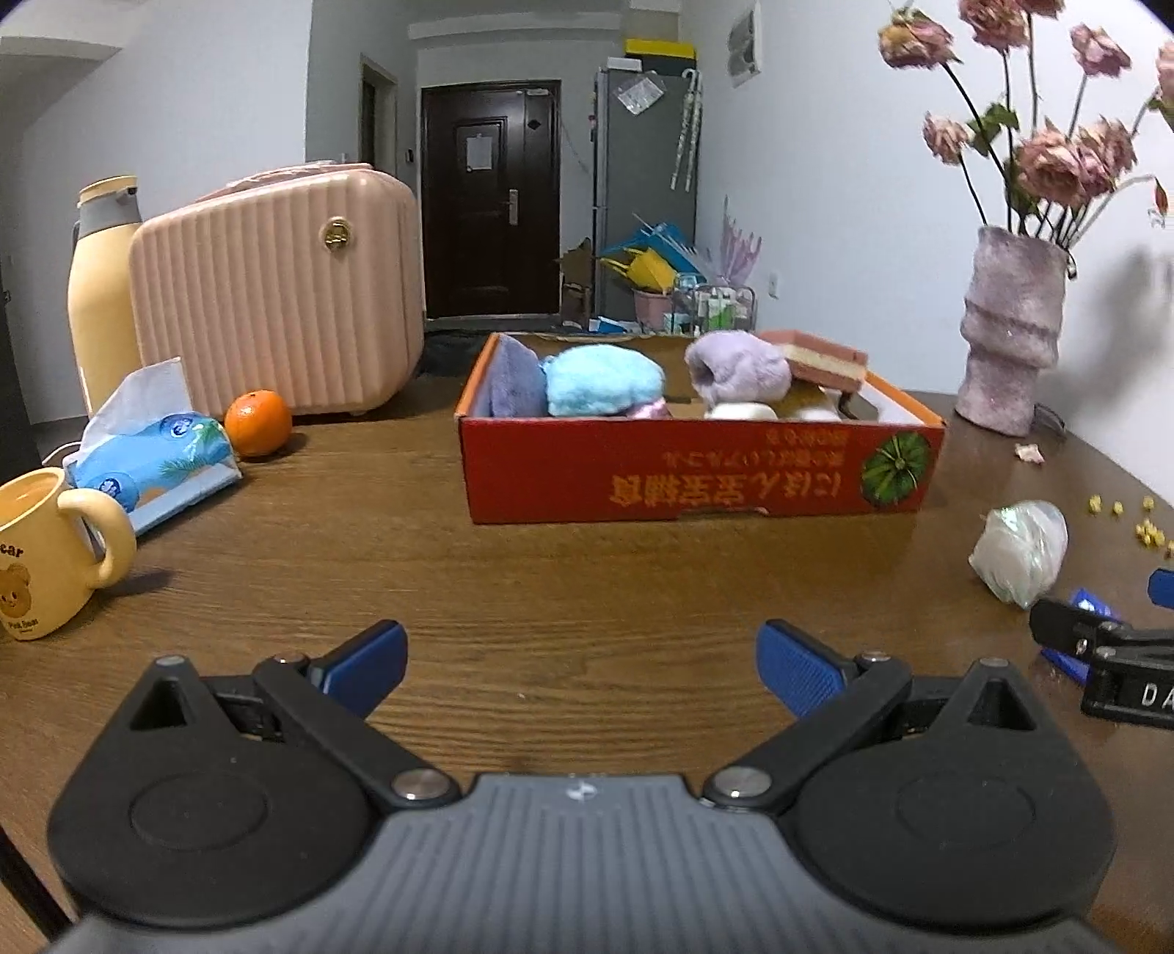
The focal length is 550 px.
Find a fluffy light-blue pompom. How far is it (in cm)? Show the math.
Position in the image: (588, 379)
Opposite edges: (547, 384), (663, 374)
Size in the image = √((663 − 547)² + (384 − 374)²) = 116 px
Actual size ≈ 8.0 cm
Depth = focal length × actual size / size in the image = 550 × 8.0 / 116 = 37.9 cm
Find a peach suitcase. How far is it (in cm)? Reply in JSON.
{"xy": [287, 282], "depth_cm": 41.1}
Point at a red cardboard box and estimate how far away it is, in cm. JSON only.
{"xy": [527, 468], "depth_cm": 31.4}
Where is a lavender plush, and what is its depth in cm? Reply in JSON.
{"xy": [731, 365], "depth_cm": 34.3}
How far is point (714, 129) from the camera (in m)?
2.198
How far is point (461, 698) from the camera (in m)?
0.215
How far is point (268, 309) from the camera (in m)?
0.420
